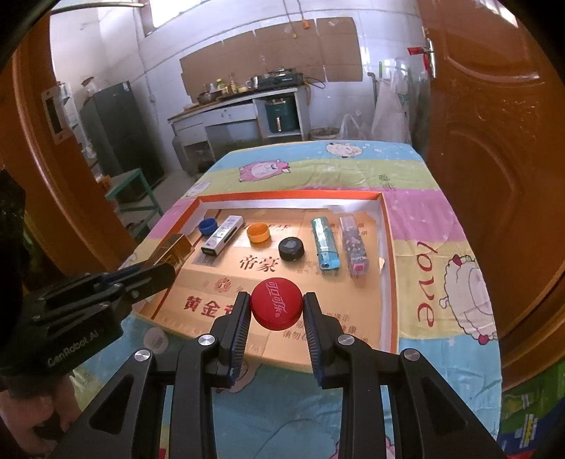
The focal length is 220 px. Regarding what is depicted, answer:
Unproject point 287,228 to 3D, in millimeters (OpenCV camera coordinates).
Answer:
(13, -18, 297)

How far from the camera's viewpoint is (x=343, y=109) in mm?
1616

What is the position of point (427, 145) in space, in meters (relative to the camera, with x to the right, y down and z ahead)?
(0.977, -0.632, 1.088)

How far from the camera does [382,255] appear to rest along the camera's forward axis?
22.5cm

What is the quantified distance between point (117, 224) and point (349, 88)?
196.9 cm

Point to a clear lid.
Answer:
[157, 341]

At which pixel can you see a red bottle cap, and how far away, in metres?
[276, 308], 0.113 metres

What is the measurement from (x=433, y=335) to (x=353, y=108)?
6.495 ft

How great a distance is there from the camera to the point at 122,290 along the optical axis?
10.2 centimetres

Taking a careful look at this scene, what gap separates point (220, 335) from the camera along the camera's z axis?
0.083 meters

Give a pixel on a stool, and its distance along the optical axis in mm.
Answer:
(125, 178), 1233 mm

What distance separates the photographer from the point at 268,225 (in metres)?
0.309

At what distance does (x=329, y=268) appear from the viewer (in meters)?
0.231

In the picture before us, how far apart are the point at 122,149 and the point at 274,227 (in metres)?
2.558

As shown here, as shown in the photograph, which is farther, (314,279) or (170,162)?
(170,162)

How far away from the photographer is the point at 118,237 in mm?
315

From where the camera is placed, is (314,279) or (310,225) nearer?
(314,279)

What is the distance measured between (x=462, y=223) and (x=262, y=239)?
69.7cm

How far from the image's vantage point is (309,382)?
0.152 meters

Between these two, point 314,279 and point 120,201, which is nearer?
point 314,279
